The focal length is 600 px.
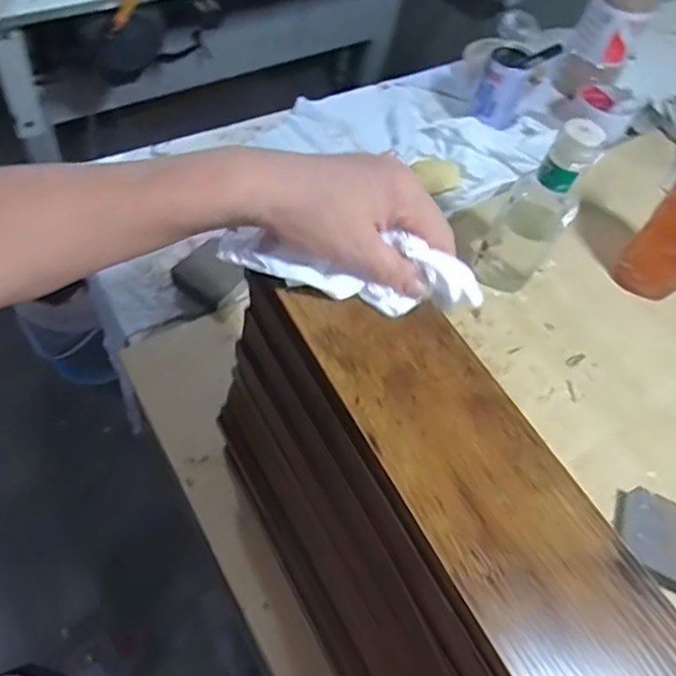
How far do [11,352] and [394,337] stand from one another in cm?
132.4

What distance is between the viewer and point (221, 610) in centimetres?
119.6

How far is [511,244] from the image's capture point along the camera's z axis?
664 mm

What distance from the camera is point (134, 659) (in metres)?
1.147

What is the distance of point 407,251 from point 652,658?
0.218 meters

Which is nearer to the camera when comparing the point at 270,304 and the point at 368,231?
the point at 368,231

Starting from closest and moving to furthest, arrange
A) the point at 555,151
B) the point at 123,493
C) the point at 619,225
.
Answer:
the point at 555,151
the point at 619,225
the point at 123,493

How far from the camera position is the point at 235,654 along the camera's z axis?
1185 mm

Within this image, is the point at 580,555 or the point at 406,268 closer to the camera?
the point at 580,555

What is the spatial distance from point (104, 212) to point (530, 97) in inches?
32.45

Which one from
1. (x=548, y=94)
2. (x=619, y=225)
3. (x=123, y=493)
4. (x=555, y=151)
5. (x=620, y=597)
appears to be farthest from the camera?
(x=123, y=493)

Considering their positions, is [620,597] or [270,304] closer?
[620,597]

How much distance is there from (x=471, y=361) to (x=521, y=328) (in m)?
0.359

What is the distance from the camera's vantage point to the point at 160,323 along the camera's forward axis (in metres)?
0.633

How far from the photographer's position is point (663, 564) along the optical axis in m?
0.554

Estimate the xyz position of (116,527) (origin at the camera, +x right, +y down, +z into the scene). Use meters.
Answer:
(-0.486, 0.405, 1.283)

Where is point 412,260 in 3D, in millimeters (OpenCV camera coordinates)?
(40, -47, 358)

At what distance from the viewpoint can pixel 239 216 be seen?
31.9 centimetres

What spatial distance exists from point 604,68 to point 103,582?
4.237 feet

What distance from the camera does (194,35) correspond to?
1.455m

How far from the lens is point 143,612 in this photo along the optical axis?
3.838ft

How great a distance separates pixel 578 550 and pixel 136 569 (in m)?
1.111

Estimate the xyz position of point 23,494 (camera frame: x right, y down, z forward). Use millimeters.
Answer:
(-715, 352, 1306)
